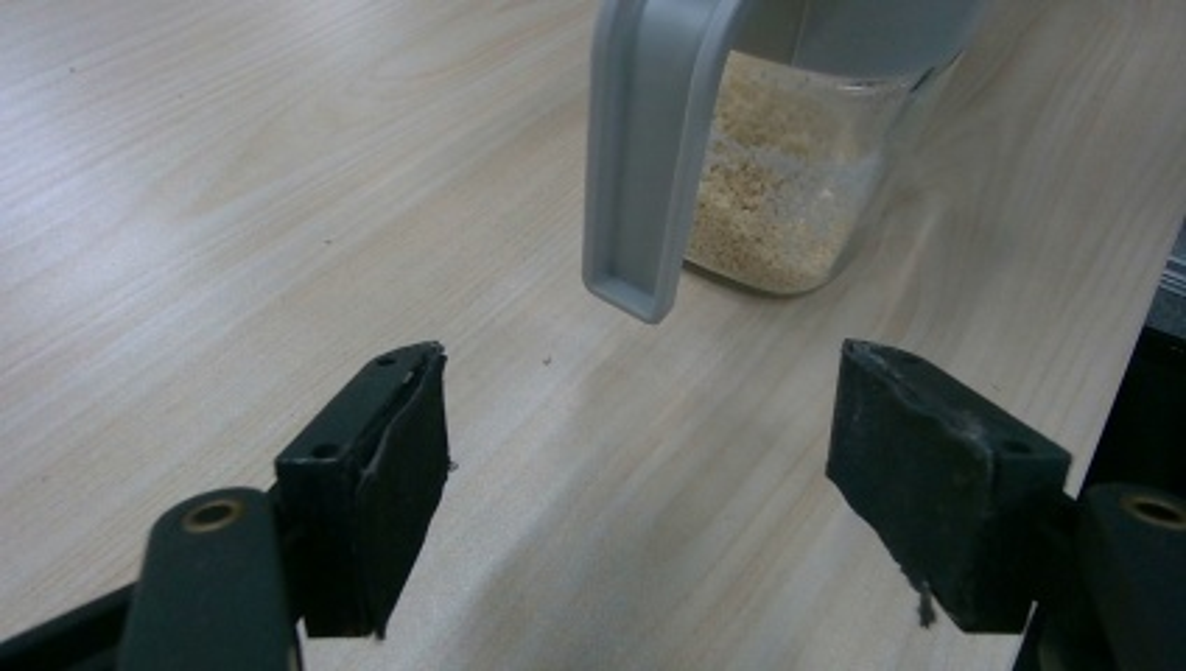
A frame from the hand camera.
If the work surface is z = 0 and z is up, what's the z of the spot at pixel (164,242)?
0mm
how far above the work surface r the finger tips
37mm
